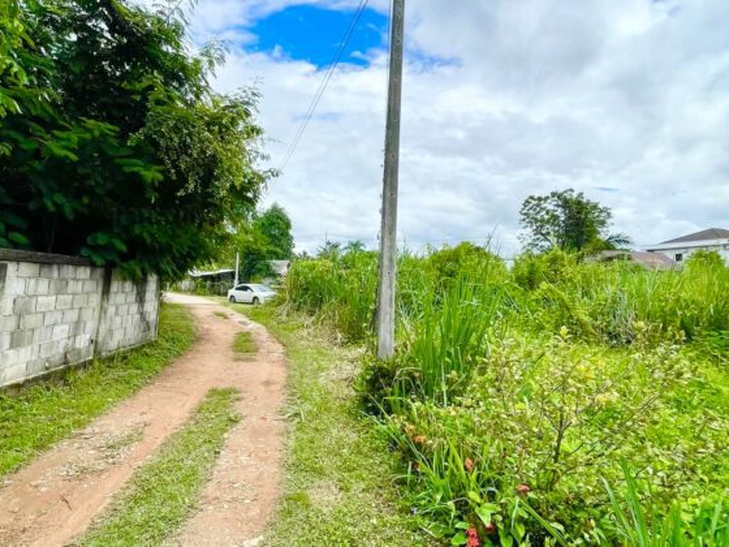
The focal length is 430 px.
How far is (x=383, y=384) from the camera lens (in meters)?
4.16

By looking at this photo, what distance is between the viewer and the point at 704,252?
770cm

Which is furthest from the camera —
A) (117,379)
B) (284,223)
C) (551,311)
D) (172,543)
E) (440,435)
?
(284,223)

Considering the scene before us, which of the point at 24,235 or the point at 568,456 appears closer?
the point at 568,456

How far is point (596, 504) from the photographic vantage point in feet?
7.06

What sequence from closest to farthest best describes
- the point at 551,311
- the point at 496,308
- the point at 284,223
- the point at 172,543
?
the point at 172,543 → the point at 496,308 → the point at 551,311 → the point at 284,223

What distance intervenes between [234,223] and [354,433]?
172 inches

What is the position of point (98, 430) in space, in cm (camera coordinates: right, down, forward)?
(-227, 133, 350)

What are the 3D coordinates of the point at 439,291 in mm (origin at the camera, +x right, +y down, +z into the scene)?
(1007, 244, 5948)

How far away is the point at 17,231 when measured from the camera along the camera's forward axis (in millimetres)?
4632

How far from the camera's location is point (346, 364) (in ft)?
20.7

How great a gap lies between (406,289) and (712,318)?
12.7 feet

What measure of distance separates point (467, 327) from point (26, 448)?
3.57 meters

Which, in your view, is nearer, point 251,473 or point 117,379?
point 251,473

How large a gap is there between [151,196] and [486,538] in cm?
470

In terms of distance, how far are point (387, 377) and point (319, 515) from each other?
5.91ft

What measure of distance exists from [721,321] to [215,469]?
20.3 ft

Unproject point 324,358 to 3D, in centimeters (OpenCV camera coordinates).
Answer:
(-68, 140, 698)

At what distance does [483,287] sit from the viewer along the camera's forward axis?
4.33 m

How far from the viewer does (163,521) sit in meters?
2.27

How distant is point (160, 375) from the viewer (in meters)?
5.54

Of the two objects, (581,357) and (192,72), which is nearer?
(581,357)

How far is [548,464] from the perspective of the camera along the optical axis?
227 centimetres
